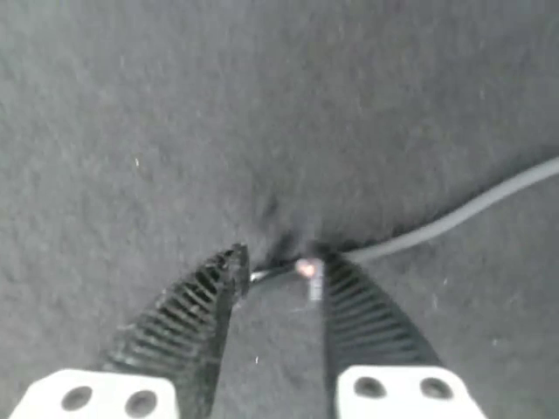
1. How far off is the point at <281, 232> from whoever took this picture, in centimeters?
14.5 cm
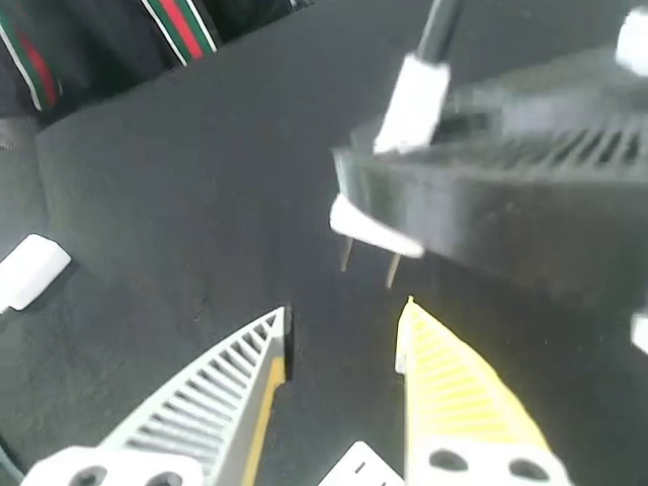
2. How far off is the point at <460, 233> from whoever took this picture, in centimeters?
9.1 cm
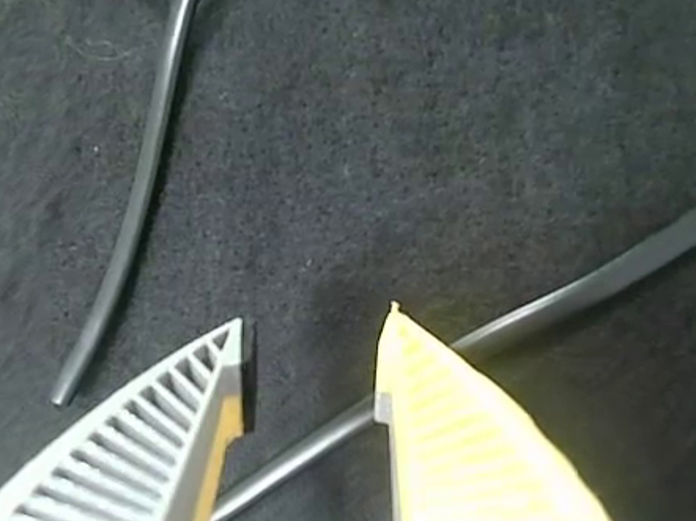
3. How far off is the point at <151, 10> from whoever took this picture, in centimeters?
14.2 cm
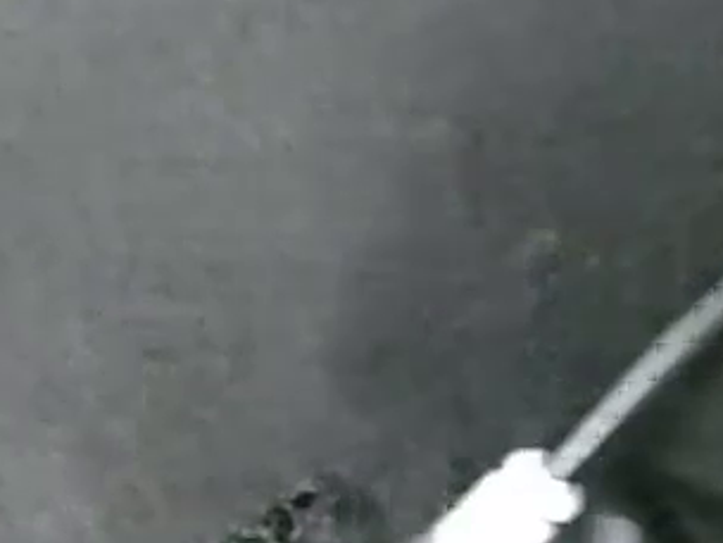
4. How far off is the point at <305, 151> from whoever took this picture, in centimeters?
11.2 cm
